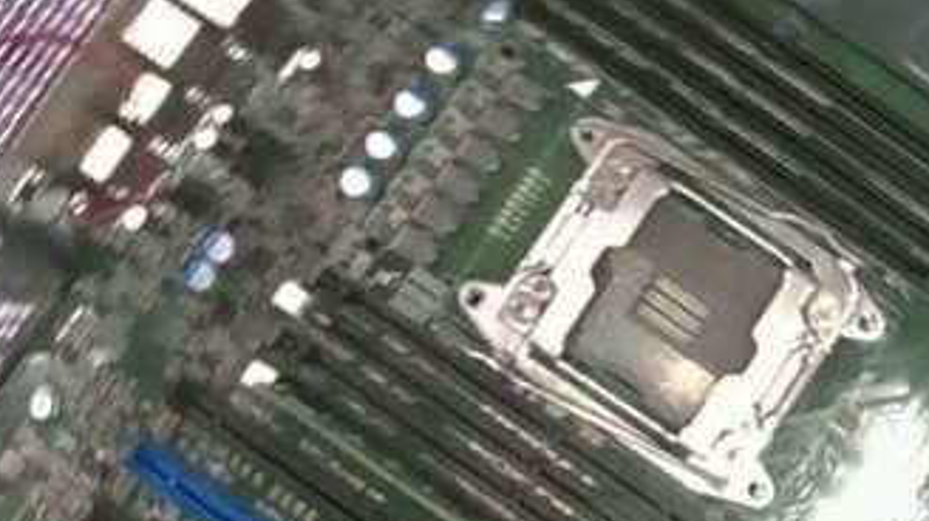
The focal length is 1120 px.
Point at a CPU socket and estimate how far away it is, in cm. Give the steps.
Location: (669, 310)
Edge pixels: (548, 229), (797, 397)
Span in pixels = sqrt((797 - 548)**2 + (397 - 229)**2) = 300 px
Actual span ~ 8.3 cm
Distance = focal length * actual span / span in pixels = 1120 * 8.3 / 300 = 31.0 cm
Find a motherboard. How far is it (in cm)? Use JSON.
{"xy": [536, 298], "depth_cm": 30.8}
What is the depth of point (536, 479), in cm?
30.7
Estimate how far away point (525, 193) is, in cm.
31.3
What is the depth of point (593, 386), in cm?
30.3
